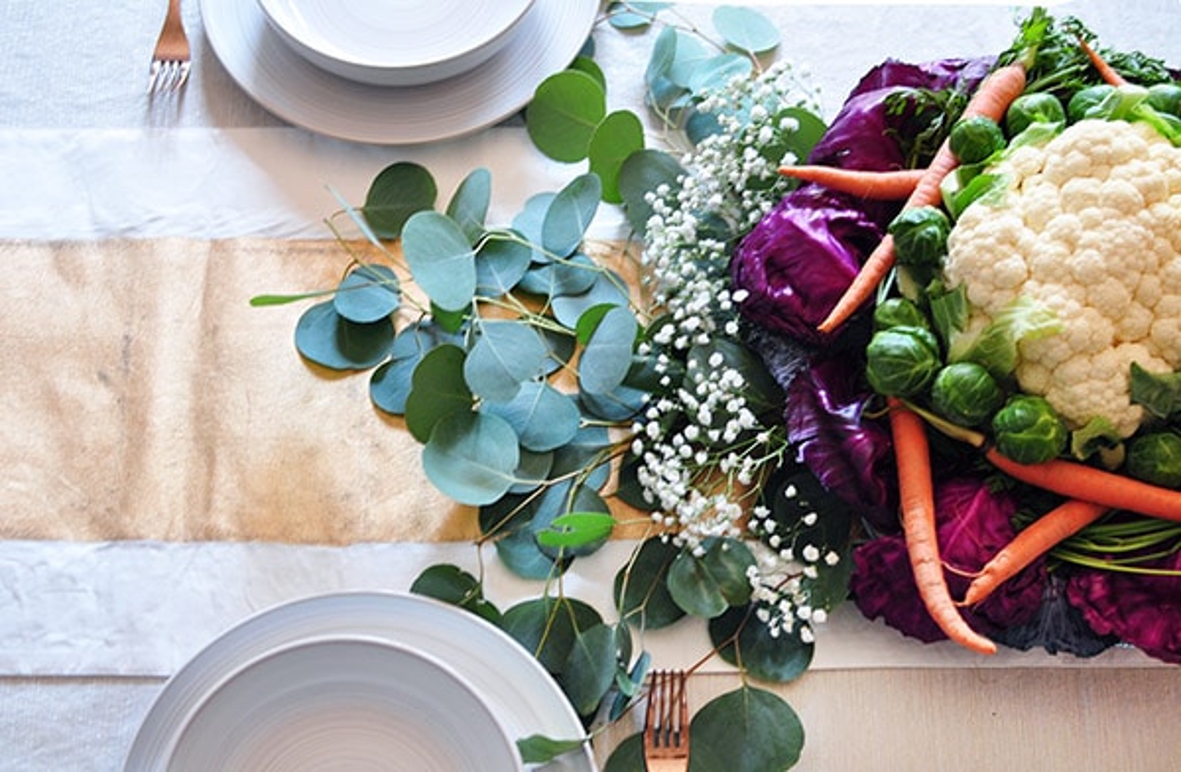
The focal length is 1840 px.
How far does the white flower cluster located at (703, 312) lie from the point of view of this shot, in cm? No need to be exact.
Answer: 106 centimetres
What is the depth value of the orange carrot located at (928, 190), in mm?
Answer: 1029 millimetres
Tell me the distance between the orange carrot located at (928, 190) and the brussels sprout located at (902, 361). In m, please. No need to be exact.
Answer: 0.11 metres
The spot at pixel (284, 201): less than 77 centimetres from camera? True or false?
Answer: false
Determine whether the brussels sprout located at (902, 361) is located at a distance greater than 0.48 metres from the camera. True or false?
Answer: true
